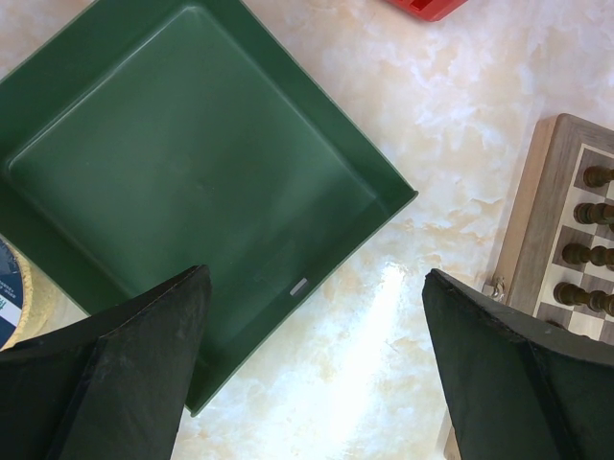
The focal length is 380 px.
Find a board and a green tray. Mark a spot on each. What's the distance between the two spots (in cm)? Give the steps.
Board: pixel (538, 219), depth ≈ 28.1 cm
Green tray: pixel (192, 162), depth ≈ 26.2 cm
Gap in the image plane ≈ 25.8 cm
Depth gap = 28.1 - 26.2 = 1.9 cm
Distance = √(gap in the image plane² + depth gap²) = √(25.8² + 1.9²) = 25.9 cm
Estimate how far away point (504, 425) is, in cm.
8.4
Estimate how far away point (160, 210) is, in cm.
26.0
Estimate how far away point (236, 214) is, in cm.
26.8
